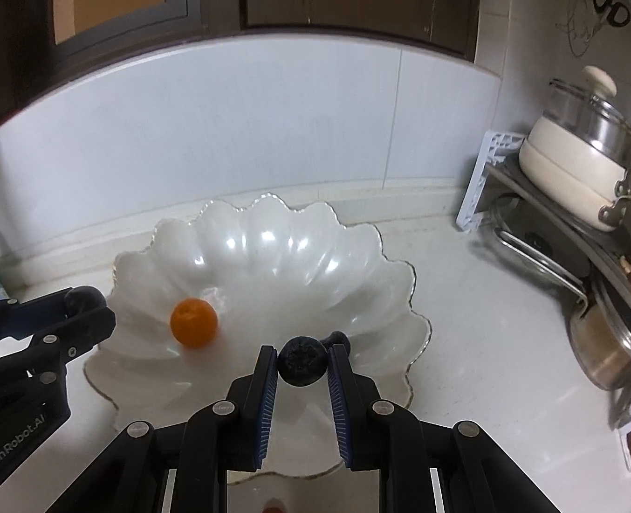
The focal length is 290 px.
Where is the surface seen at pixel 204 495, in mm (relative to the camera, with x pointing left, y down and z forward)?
(21, 46, 38)

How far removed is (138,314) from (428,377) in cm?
28.4

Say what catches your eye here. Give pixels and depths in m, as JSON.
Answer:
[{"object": "orange kumquat", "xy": [194, 322], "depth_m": 0.227}, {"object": "scalloped white bowl", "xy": [251, 240], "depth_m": 0.316}, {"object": "blueberry-like fruit", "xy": [301, 359], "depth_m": 0.112}]

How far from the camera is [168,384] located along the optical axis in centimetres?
20.4

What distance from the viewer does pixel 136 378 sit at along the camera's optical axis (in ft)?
0.612

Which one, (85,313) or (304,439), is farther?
(304,439)

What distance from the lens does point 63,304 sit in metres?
0.115

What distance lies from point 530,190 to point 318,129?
264mm

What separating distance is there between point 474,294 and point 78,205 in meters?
0.514

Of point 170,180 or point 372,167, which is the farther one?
point 372,167

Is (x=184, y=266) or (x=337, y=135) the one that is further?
(x=337, y=135)

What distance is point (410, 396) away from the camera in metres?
0.156

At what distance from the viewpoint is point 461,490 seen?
0.042 meters

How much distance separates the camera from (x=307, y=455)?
14.2 centimetres

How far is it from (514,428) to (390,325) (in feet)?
0.564

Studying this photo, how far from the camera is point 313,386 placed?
0.220 metres

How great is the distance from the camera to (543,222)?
36.8cm

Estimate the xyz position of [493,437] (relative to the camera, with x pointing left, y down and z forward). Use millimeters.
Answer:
(-167, 160, 186)
